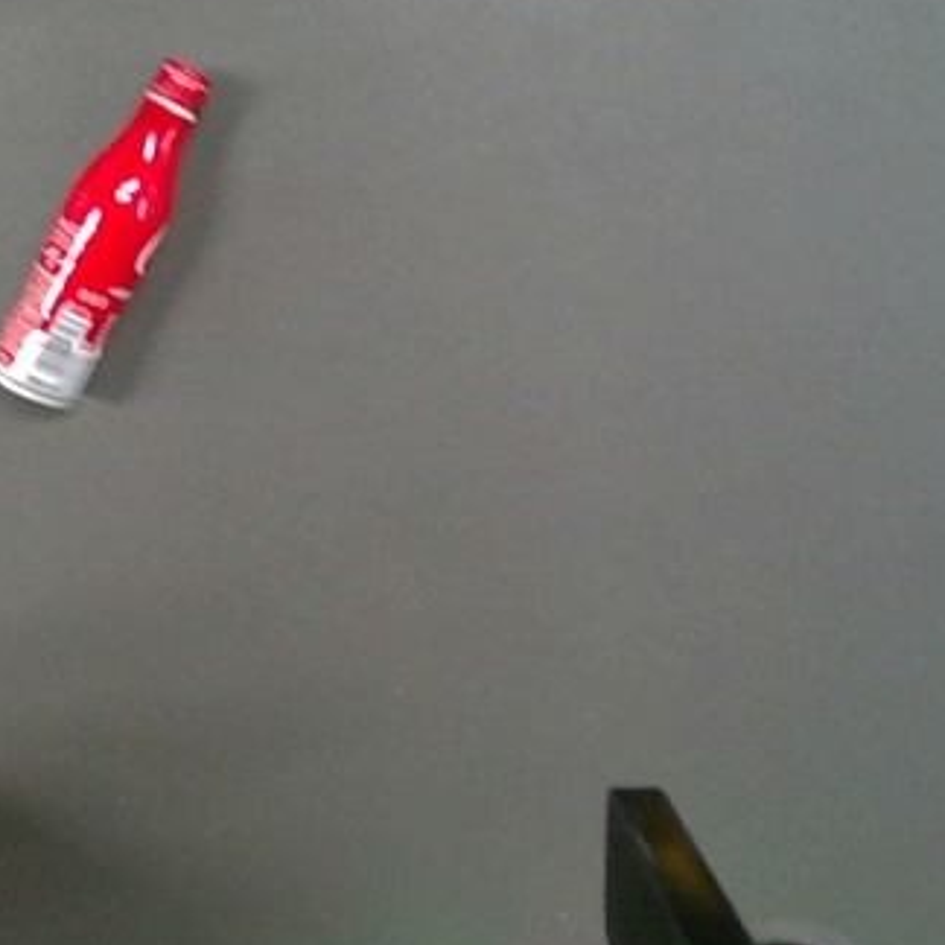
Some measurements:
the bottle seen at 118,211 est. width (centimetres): 5.1
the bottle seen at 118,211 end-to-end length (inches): 7.4
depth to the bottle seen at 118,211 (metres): 0.576
